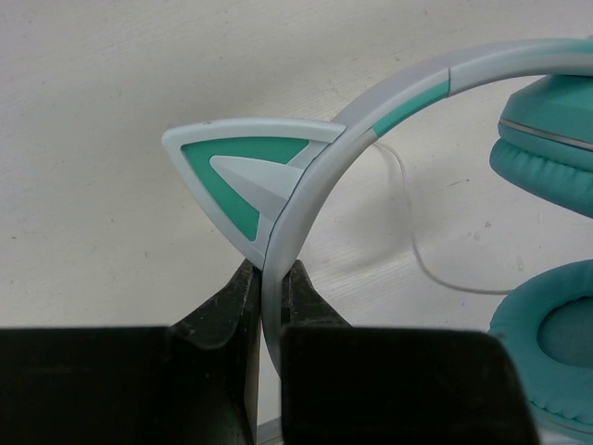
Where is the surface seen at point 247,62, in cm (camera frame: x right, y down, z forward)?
(-3.8, -15.0, 33.3)

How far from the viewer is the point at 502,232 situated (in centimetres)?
35.4

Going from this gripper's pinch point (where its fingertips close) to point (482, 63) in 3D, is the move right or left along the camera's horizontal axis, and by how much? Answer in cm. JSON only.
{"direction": "right", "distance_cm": 5.6}

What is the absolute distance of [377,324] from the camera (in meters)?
0.361

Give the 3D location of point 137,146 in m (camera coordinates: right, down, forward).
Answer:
(-0.142, -0.074, 0.338)

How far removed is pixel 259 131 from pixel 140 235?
280mm

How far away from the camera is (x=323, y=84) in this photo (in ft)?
1.104

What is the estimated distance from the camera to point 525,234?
1.163ft

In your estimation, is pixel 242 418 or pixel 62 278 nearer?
pixel 242 418

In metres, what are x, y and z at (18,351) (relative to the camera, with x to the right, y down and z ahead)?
(-0.025, 0.012, 0.034)

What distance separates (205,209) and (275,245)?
0.025 m

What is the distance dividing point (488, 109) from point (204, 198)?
329 mm

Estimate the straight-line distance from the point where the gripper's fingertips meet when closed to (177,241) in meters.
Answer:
0.223

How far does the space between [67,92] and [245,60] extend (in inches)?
6.55

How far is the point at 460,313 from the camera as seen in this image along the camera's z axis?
36.1cm

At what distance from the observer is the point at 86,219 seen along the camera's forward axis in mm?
344

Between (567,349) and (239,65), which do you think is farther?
(239,65)

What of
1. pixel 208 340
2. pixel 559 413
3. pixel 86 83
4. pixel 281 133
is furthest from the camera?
pixel 86 83

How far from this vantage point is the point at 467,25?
0.334 metres

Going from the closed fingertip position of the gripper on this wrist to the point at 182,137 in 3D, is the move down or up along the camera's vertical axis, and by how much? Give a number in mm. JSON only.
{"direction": "up", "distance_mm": 43}

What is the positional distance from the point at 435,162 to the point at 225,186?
0.286m

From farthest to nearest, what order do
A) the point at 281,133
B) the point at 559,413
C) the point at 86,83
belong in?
1. the point at 86,83
2. the point at 559,413
3. the point at 281,133

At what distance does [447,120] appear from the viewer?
0.342 meters

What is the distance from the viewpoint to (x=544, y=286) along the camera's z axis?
6.74 inches

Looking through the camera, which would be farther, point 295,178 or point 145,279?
point 145,279

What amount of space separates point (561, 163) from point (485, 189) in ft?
0.863

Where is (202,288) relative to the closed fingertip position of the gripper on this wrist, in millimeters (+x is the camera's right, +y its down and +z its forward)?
(-79, 44, 204)
